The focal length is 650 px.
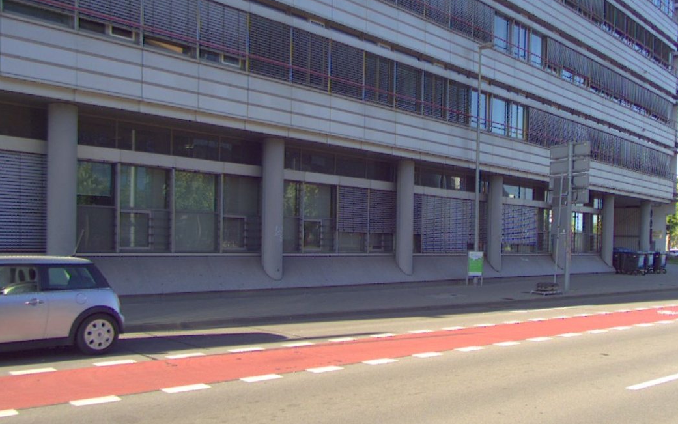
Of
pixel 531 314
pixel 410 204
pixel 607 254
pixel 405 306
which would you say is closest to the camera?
pixel 531 314

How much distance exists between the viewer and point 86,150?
15255 millimetres

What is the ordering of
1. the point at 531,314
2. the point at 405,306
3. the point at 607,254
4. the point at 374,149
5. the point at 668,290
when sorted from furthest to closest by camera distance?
1. the point at 607,254
2. the point at 668,290
3. the point at 374,149
4. the point at 405,306
5. the point at 531,314

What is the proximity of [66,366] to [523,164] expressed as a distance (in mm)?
22465

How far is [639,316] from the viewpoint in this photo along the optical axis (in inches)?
599

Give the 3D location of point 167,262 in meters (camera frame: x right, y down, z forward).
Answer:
(-4.36, 1.23, 16.45)

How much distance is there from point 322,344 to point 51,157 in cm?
788

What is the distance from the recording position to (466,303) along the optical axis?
18.2 metres

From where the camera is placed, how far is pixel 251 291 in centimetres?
1761

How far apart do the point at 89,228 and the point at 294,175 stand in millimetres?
6371

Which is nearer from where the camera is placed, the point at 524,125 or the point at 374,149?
the point at 374,149

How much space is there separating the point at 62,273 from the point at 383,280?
13312 millimetres

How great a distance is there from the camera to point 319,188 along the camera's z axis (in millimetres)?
21058

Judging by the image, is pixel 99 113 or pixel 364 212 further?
pixel 364 212

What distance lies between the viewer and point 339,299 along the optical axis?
17.1 metres

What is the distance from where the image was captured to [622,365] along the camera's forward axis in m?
8.50

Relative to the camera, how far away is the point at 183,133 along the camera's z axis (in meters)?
17.3

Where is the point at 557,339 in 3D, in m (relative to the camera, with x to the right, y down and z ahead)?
(3.80, 2.14, 11.13)

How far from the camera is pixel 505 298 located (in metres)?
19.2

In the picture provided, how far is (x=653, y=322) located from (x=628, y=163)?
24.3 m

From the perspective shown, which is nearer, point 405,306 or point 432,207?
point 405,306

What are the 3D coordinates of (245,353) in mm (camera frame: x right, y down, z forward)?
(-1353, 1992, 9314)

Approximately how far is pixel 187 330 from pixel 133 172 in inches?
235
